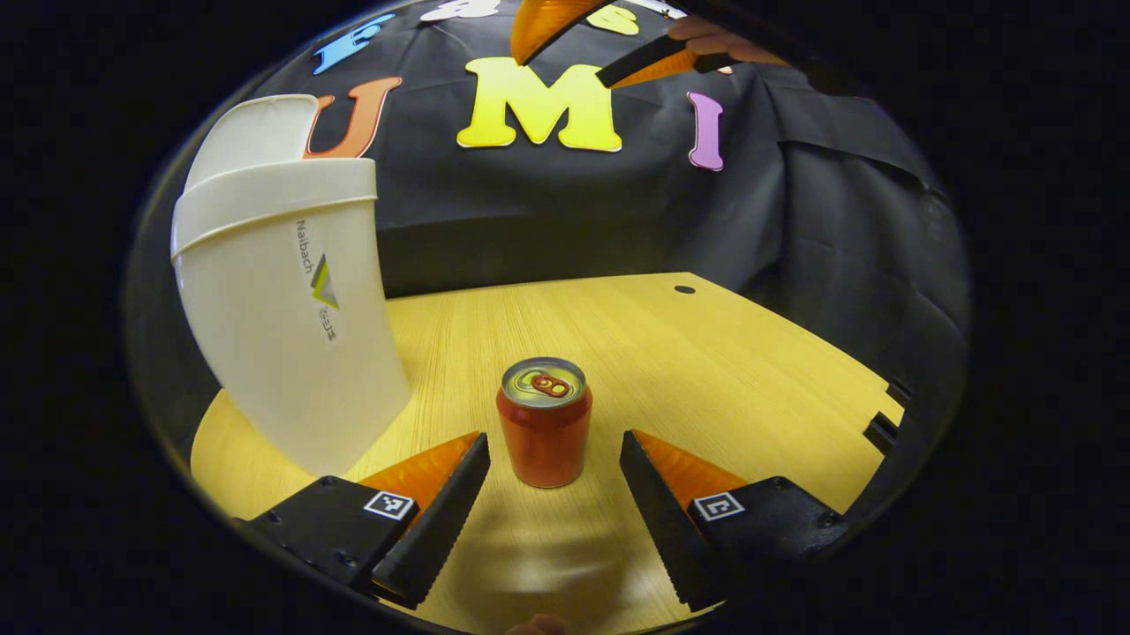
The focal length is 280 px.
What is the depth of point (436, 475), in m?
0.093
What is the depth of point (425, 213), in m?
0.420
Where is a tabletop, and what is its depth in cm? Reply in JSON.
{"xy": [706, 353], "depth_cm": 36.9}
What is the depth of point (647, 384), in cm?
30.7
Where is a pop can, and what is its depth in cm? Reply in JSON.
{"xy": [546, 422], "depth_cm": 13.9}
